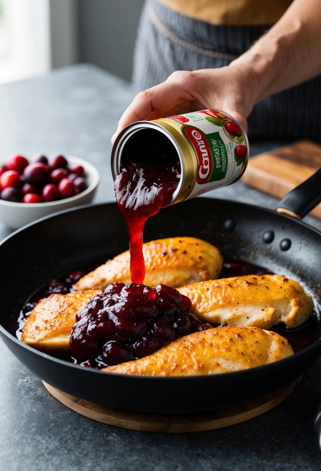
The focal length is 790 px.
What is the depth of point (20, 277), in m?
0.775
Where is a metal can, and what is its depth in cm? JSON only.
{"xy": [193, 148], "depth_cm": 64.4}
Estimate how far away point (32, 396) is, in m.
0.658
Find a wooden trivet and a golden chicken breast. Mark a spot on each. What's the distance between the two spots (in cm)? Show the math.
Wooden trivet: pixel (174, 420), depth ≈ 62.1 cm
Golden chicken breast: pixel (210, 353), depth ≈ 64.0 cm
Offset in the image plane ≈ 5.7 cm
Depth offset = 64.0 - 62.1 = 1.9 cm
Distance = sqrt(offset in the image plane^2 + depth offset^2) = sqrt(5.7^2 + 1.9^2) = 6.0 cm
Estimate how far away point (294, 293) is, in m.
0.734
